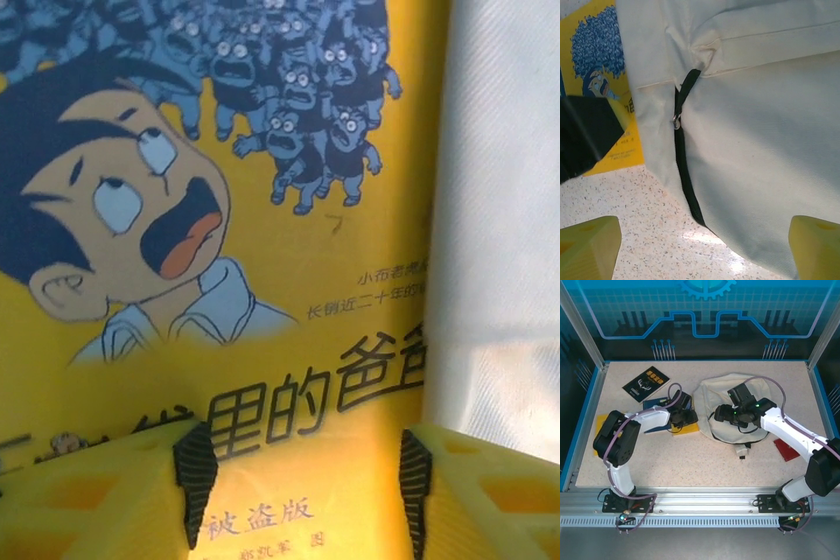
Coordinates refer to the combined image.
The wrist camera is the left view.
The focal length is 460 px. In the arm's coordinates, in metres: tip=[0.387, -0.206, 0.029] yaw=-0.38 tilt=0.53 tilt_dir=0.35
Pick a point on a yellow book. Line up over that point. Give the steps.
Yellow book: pixel (13, 385)
Going straight down, the gripper lands at: (289, 435)
Gap right in the picture ≈ -0.050 m
Gap up in the picture ≈ 0.018 m
Picture right, in the arm's axes = (cos(yaw), sin(yaw)) = (cos(-0.38), sin(-0.38)) = (0.929, -0.371)
Picture up, in the arm's axes = (-sin(yaw), cos(yaw)) = (0.371, 0.929)
Move = gap right * picture right + gap up * picture up = -0.050 * (0.929, -0.371) + 0.018 * (0.371, 0.929) = (-0.040, 0.035) m
Goal = tip + move = (0.387, -0.206) + (-0.040, 0.035) = (0.347, -0.171) m
Length of the move = sqrt((-0.040)^2 + 0.035^2) = 0.053 m
Lined up to begin with (within 0.02 m)? 0.053 >= 0.02, so no
